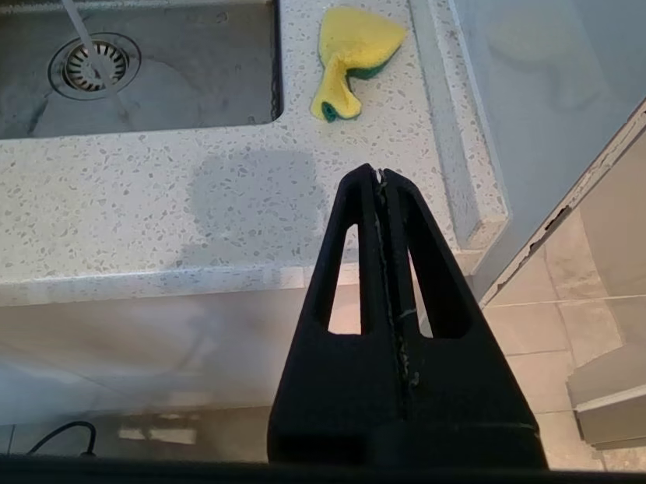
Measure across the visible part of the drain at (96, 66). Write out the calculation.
Actual span: about 11.4 cm
Edge pixels: (49, 79), (140, 54)
Apparent span = sqrt((140 - 49)^2 + (79 - 54)^2) = 94 px
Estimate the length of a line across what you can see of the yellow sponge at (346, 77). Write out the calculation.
Actual span: about 7.7 cm
Edge pixels: (332, 121), (369, 12)
Apparent span = sqrt((369 - 332)^2 + (121 - 12)^2) = 115 px
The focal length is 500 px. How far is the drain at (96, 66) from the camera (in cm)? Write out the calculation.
Depth = focal length * actual span / apparent span = 500 * 11.4 / 94 = 60.6 cm
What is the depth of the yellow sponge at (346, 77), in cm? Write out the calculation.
Depth = focal length * actual span / apparent span = 500 * 7.7 / 115 = 33.5 cm
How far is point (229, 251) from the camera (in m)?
0.293
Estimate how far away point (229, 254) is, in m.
0.293
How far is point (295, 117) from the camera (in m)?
0.340
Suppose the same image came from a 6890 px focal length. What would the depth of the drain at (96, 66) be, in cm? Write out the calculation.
Depth = focal length * actual span / apparent span = 6890 * 11.4 / 94 = 835.6 cm
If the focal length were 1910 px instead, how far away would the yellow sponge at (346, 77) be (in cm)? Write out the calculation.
Depth = focal length * actual span / apparent span = 1910 * 7.7 / 115 = 127.9 cm
